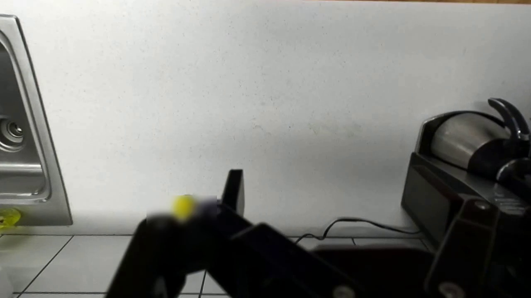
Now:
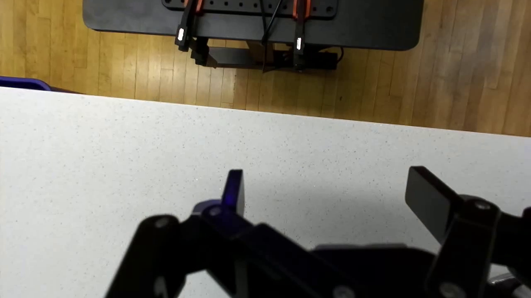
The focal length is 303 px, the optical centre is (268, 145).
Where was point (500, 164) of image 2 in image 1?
[436, 27]
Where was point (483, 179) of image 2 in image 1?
[423, 41]
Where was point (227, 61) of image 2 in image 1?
out of view
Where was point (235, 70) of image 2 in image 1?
out of view
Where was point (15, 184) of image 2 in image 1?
[52, 80]
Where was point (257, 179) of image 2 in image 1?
[247, 58]
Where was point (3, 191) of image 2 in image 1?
[44, 87]
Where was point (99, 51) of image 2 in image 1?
out of view
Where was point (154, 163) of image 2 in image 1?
[162, 52]
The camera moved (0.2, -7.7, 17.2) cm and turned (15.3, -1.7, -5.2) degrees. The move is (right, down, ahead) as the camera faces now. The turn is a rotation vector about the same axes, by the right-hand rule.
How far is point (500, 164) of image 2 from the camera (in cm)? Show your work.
Match in image 1: (436, 27)
Lens distortion: small
Without the rotation = (436, 27) rotated by (-15.3, 1.7, 5.2) degrees = (444, 127)
Shift in x = 444 - 500 = -56 px
Pixels from centre = 444 - 268 = 176 px
Depth = (focal length · move right - pixels from centre · move ahead) / shift = (303 · 0.2 - 176 · 17.2) / (-56) = (60.6 - 3027.2) / (-56) = -2966.6 / (-56) = 53.0 cm
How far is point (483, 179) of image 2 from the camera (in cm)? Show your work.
Match in image 1: (423, 41)
Lens distortion: small
Without the rotation = (423, 41) rotated by (-15.3, 1.7, 5.2) degrees = (432, 139)
Shift in x = 432 - 483 = -51 px
Pixels from centre = 432 - 268 = 164 px
Depth = (focal length · move right - pixels from centre · move ahead) / shift = (303 · 0.2 - 164 · 17.2) / (-51) = (60.6 - 2820.8) / (-51) = -2760.2 / (-51) = 54.1 cm
